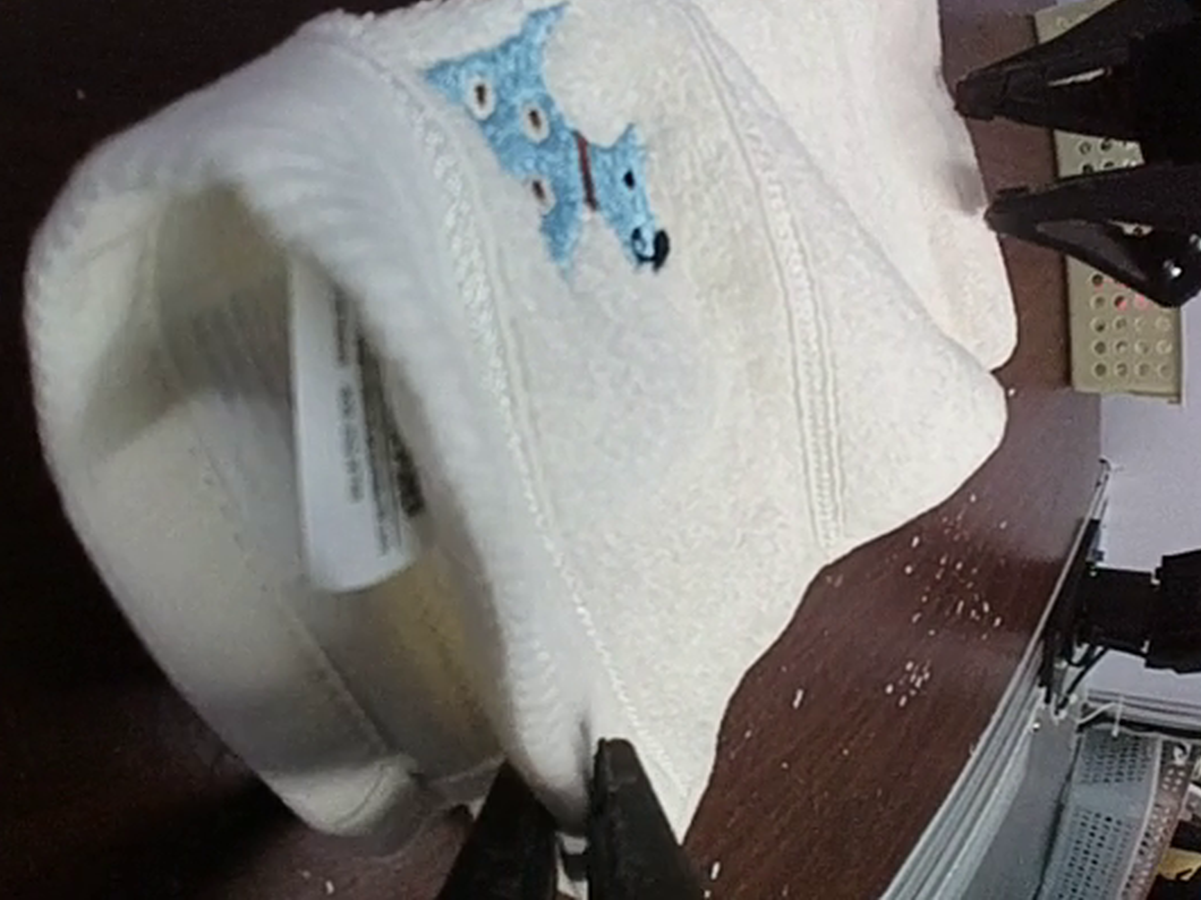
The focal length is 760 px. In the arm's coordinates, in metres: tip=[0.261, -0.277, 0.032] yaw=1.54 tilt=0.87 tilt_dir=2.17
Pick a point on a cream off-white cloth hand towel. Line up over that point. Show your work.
Cream off-white cloth hand towel: at (644, 225)
Where the gripper would land: (466, 721)
Offset right in the picture ≈ 0.019 m
Offset up in the picture ≈ 0.077 m
Picture right, in the arm's axes = (cos(yaw), sin(yaw)) = (cos(1.54), sin(1.54)) = (0.031, 1.000)
Picture up, in the arm's axes = (-sin(yaw), cos(yaw)) = (-1.000, 0.031)
Move = offset right × picture right + offset up × picture up = 0.019 × (0.031, 1.000) + 0.077 × (-1.000, 0.031) = (-0.076, 0.021) m
New position = tip + move = (0.261, -0.277) + (-0.076, 0.021) = (0.185, -0.256) m
Length of the move = √((-0.076)² + 0.021²) = 0.079 m
Lined up already (within 0.02 m)? 0.079 ≥ 0.02, so no
